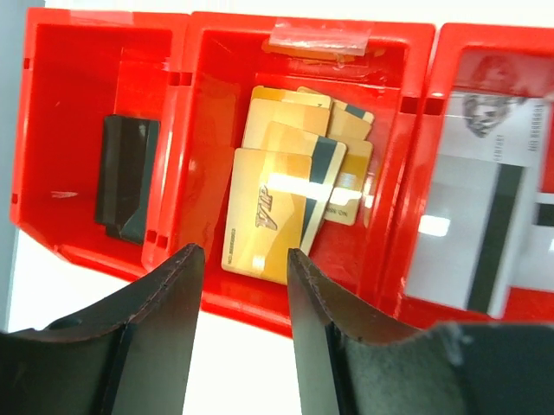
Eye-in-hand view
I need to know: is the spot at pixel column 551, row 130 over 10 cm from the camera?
Yes

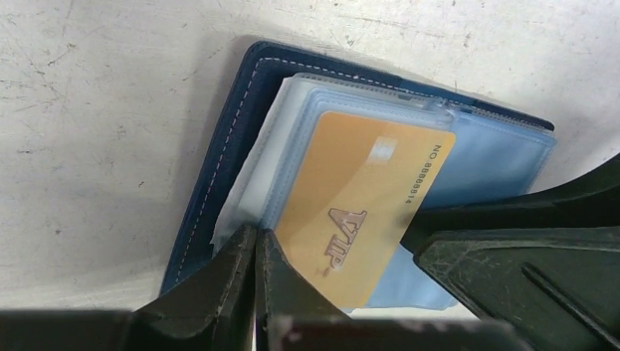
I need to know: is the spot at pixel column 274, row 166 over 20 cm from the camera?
No

